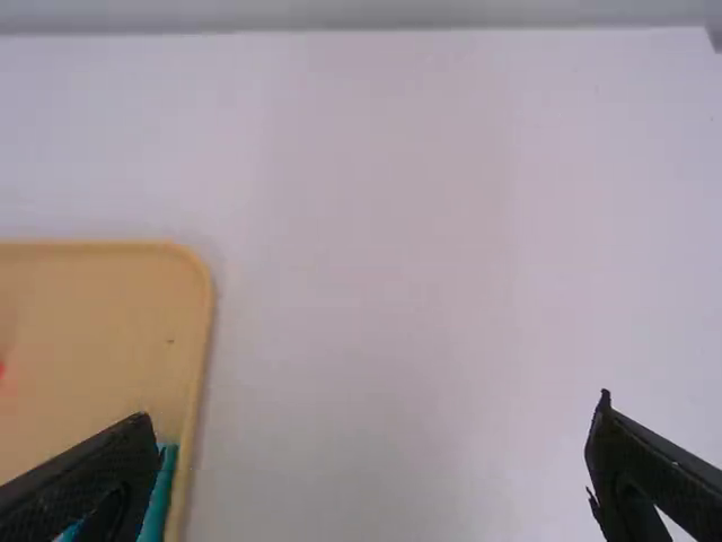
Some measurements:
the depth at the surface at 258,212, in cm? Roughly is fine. 26 cm
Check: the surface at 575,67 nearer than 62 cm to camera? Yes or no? yes
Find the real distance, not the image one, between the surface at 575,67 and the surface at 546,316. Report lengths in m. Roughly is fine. 0.19 m
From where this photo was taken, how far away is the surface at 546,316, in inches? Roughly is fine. 9 in
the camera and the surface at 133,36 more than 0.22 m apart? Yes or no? yes
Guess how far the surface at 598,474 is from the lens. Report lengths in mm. 90 mm
